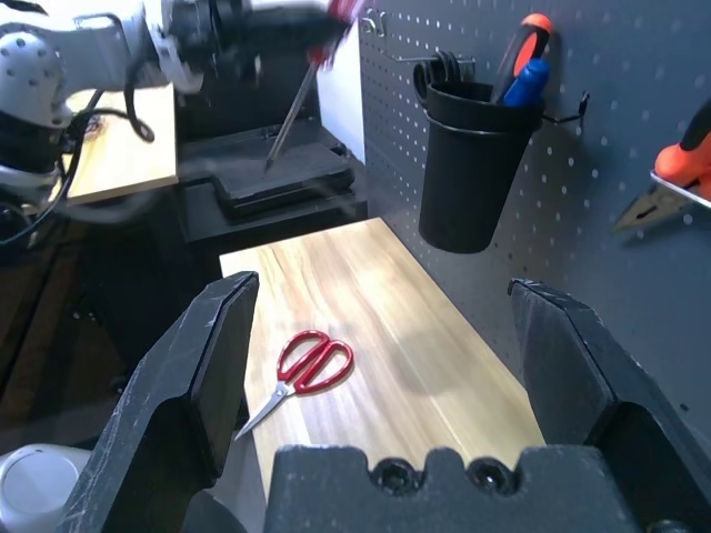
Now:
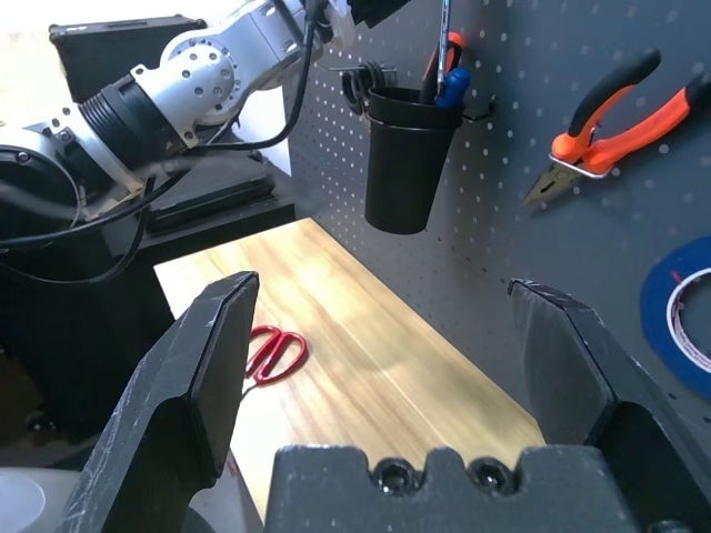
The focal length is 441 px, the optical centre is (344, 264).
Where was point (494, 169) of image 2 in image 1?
[581, 183]
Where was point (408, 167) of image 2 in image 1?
[467, 176]
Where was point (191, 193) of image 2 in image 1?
[270, 183]
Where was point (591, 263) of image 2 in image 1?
[699, 315]
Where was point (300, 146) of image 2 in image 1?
[375, 141]
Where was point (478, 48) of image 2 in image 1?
[571, 33]
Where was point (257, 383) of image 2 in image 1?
[296, 392]
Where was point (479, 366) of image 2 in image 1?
hidden
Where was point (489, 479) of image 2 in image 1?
on the gripper
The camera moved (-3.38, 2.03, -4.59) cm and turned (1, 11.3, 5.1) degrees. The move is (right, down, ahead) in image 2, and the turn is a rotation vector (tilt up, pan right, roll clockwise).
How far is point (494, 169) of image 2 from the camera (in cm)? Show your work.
Match in image 1: (581, 183)
Lens distortion: small
Without the rotation = (581, 183) rotated by (-1, -11.3, -5.1) degrees = (471, 182)
Disparity in x = 471 − 494 = -23 px
Pixels from centre = 471 − 344 = 127 px
Depth = (focal length × move right − pixels from centre × move ahead) / disparity = (441 × (-3.38) − 127 × (-4.59)) / (-23) = (-1490.58 − (-582.93)) / (-23) = -907.65 / (-23) = 39.5 cm
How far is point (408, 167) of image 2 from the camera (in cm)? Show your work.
Match in image 1: (467, 176)
Lens distortion: small
Without the rotation = (467, 176) rotated by (-1, -11.3, -5.1) degrees = (369, 180)
Disparity in x = 369 − 408 = -39 px
Pixels from centre = 369 − 344 = 25 px
Depth = (focal length × move right − pixels from centre × move ahead) / disparity = (441 × (-3.38) − 25 × (-4.59)) / (-39) = (-1490.58 − (-114.75)) / (-39) = -1375.83 / (-39) = 35.3 cm
